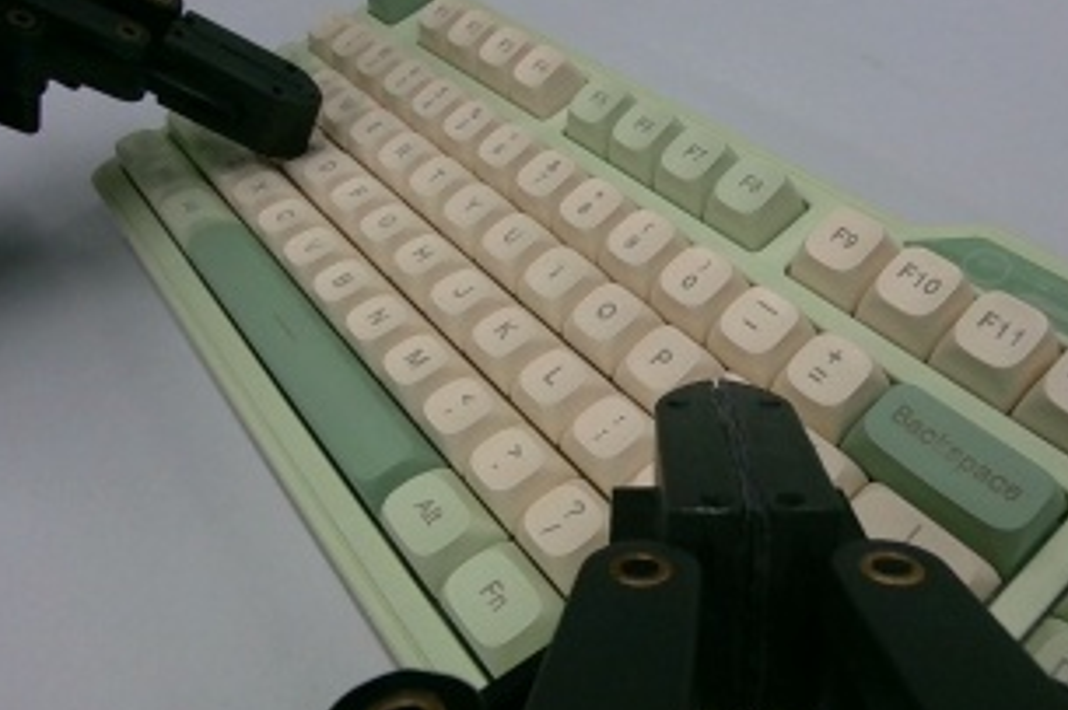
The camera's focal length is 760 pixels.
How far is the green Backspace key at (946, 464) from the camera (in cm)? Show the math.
Real size ~ 3.5 cm
Edge pixels: (873, 407), (1041, 538)
Size in pixels = sqrt((1041 - 873)**2 + (538 - 407)**2) = 213 px
Depth = focal length * real size / size in pixels = 760 * 3.5 / 213 = 12.5 cm
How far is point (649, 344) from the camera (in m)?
0.16
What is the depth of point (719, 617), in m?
0.08
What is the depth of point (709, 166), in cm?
18.3
